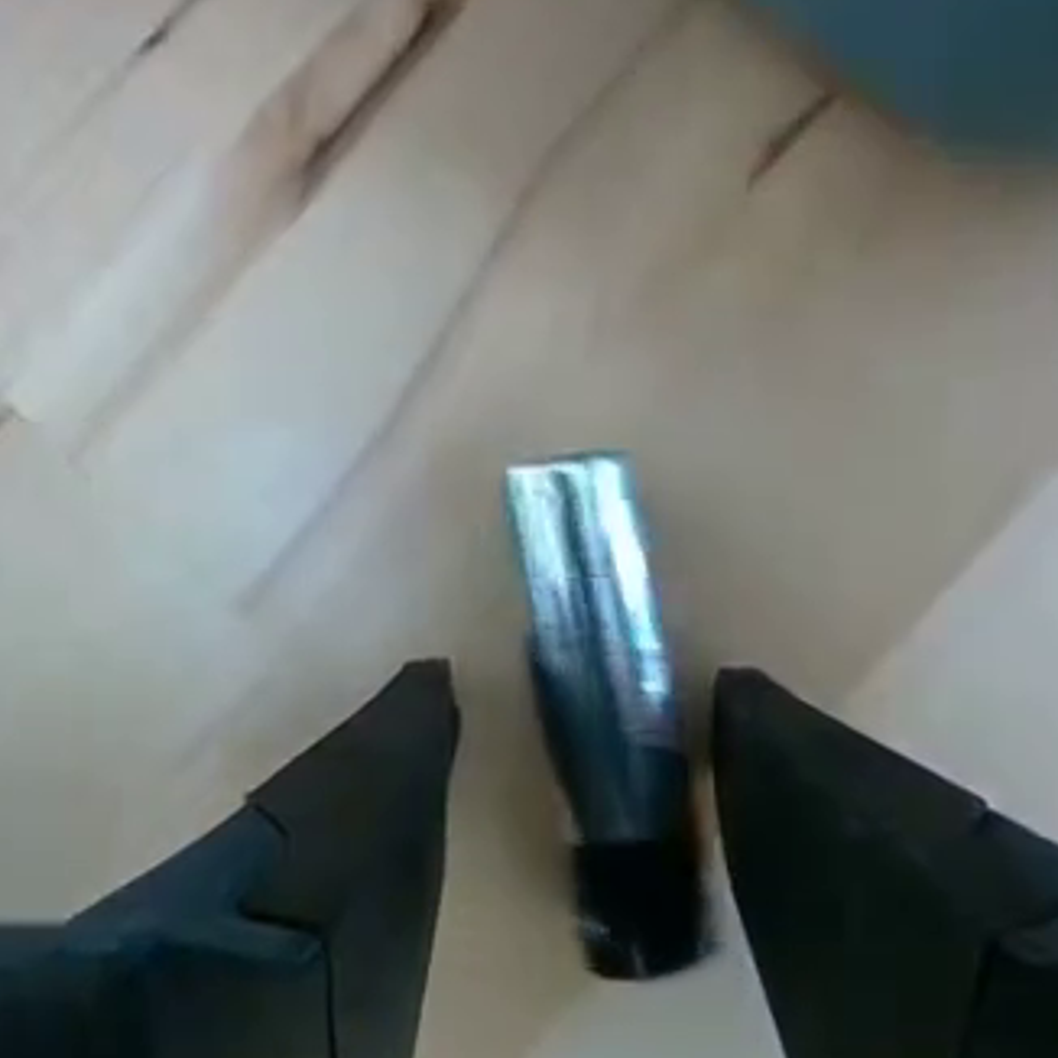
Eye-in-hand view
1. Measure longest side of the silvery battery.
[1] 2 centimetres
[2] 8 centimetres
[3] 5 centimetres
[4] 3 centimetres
[3]
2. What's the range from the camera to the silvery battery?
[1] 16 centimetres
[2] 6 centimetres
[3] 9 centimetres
[3]
